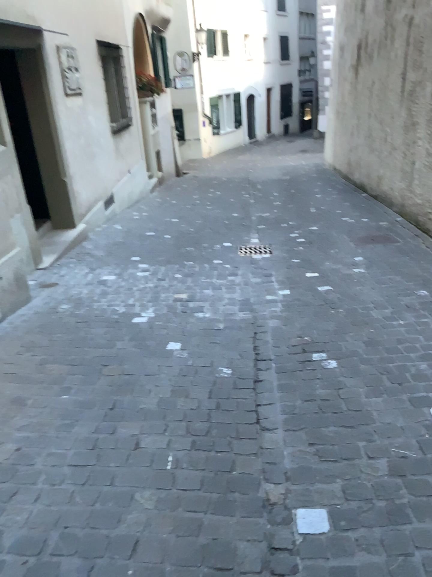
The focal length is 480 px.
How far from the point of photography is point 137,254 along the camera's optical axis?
4.82 meters

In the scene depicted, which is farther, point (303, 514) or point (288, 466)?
point (288, 466)

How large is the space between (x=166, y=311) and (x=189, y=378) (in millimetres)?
1030

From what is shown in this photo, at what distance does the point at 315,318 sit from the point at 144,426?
156 cm

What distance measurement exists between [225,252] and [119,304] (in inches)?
58.0

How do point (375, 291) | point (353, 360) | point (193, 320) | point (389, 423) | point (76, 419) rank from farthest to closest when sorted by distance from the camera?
point (375, 291) > point (193, 320) > point (353, 360) > point (76, 419) > point (389, 423)

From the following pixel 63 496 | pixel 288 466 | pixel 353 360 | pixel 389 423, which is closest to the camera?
pixel 63 496

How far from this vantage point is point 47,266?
4598 mm

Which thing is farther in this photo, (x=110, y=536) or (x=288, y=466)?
(x=288, y=466)

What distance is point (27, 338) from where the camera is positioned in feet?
10.3

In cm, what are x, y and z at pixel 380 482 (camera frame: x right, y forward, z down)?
(60, 173, 72)

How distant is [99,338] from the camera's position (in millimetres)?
3080

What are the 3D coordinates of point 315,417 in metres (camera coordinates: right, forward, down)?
(0.45, 2.17, 0.61)

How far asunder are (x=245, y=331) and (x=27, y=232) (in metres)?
1.88

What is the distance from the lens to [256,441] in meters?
2.03

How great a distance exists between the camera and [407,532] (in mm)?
1520

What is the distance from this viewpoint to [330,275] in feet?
13.7

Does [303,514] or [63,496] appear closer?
[303,514]

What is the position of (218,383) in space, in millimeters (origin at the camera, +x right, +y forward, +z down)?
(17, 2531, 534)

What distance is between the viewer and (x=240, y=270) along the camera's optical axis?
4328 mm

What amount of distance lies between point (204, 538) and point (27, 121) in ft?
14.8

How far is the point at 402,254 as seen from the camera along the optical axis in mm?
4859

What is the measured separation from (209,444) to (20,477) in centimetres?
75
